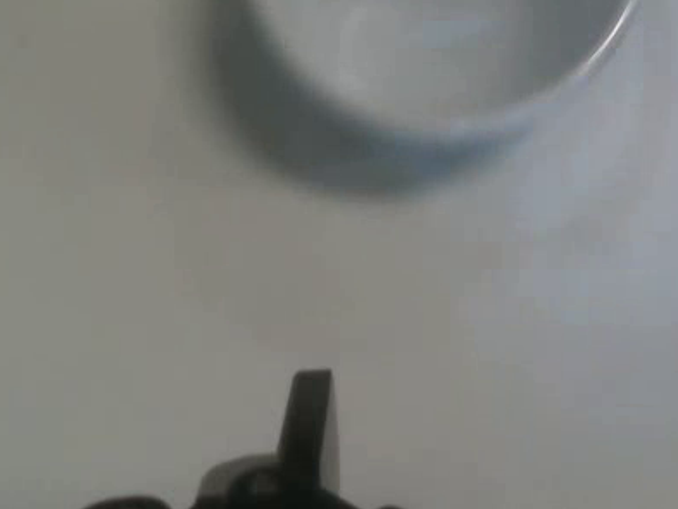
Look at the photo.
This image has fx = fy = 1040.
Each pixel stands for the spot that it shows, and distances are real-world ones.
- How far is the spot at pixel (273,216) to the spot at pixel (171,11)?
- About 0.096 m, straight-line.
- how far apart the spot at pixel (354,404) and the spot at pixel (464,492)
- The distance is about 0.056 m.
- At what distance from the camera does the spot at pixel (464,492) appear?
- The camera is 0.422 m from the spot at pixel (464,492).
